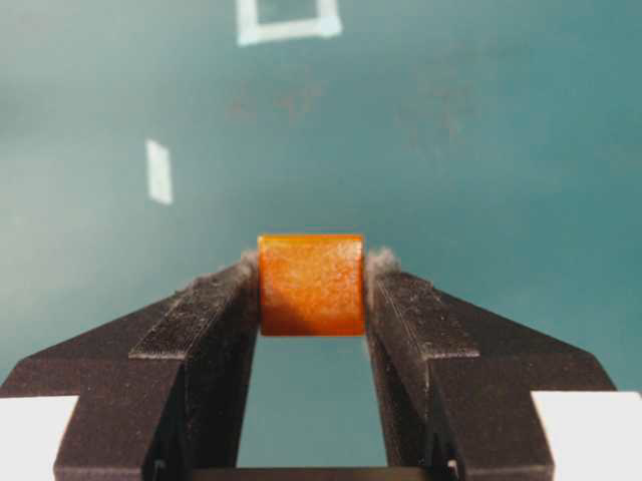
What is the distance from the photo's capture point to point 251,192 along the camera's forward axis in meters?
0.379

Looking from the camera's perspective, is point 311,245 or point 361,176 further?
point 361,176

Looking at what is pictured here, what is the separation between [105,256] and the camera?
1.212ft

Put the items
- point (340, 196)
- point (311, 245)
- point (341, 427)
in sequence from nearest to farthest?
point (311, 245)
point (341, 427)
point (340, 196)

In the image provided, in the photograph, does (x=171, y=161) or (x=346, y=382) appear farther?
(x=171, y=161)

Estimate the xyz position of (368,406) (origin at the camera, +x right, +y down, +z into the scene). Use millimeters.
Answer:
(27, 82, 339)

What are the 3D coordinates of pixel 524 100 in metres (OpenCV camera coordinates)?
(0.125, -0.090, 0.393)

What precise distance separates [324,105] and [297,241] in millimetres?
254

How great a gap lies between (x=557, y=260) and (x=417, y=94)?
129 millimetres

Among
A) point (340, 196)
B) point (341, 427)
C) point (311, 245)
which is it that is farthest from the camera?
point (340, 196)

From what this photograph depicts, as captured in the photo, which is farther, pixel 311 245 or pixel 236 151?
pixel 236 151

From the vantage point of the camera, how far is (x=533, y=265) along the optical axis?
1.165ft

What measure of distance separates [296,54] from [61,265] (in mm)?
192

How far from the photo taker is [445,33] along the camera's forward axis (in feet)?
1.356

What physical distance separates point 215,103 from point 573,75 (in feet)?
0.721

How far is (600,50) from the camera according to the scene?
0.403 meters

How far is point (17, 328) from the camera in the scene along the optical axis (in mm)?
357

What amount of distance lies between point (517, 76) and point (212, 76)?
189mm

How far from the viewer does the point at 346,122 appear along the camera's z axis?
39.3 cm

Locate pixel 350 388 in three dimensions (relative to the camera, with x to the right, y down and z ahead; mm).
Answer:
(18, 73, 343)

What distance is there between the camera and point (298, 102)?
0.400 metres

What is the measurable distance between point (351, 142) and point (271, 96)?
2.34 inches

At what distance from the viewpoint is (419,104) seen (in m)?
0.395
